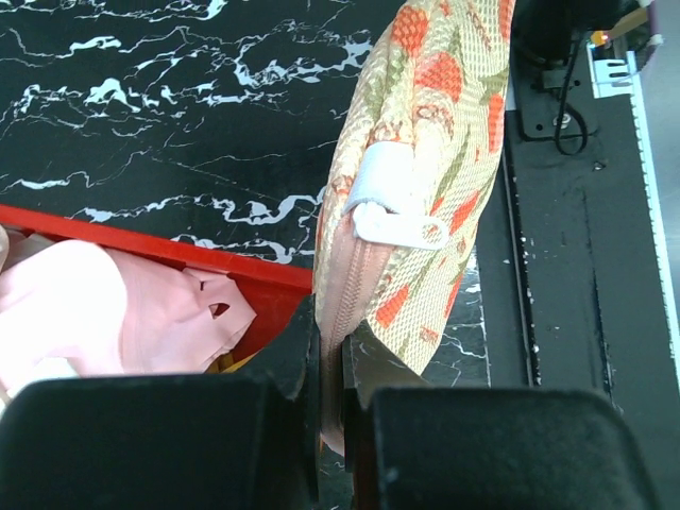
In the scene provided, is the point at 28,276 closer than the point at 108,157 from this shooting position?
Yes

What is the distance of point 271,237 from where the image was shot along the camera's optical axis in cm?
39.1

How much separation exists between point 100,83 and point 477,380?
1.533 ft

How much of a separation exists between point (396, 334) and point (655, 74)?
427 millimetres

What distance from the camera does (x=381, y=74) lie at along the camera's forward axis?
121 millimetres

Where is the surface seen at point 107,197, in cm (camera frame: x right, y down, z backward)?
(-22.8, -6.0, -40.2)

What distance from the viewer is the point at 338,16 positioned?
0.41 m

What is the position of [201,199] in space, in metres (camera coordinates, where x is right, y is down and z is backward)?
(-0.135, -0.057, -0.398)

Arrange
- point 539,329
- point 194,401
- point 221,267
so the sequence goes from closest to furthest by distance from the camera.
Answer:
point 194,401 < point 221,267 < point 539,329

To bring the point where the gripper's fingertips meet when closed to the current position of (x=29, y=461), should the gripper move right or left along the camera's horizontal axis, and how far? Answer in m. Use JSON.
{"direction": "left", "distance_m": 0.021}

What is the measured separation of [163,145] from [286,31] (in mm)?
167

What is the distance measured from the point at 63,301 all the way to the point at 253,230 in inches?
6.42

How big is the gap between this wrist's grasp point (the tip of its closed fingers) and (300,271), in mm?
160

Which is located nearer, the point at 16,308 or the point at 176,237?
the point at 16,308

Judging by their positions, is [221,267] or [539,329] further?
[539,329]

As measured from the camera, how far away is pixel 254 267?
30.9cm

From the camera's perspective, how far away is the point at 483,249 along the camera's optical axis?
385 mm

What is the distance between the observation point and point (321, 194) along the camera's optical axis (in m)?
0.39

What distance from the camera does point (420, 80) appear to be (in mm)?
122

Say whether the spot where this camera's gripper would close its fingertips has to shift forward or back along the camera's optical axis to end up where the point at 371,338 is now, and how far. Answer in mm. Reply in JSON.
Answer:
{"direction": "back", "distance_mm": 43}

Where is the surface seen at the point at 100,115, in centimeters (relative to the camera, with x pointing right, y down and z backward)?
(-24.1, -14.4, -41.0)

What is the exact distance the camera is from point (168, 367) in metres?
0.30

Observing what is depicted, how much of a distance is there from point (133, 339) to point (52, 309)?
7.1cm

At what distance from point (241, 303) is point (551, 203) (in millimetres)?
296

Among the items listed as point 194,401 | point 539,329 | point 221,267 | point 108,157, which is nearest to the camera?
point 194,401

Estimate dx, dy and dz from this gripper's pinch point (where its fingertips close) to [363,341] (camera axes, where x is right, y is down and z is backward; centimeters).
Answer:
(0.8, 0.1, 4.5)

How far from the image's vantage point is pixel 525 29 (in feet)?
1.22
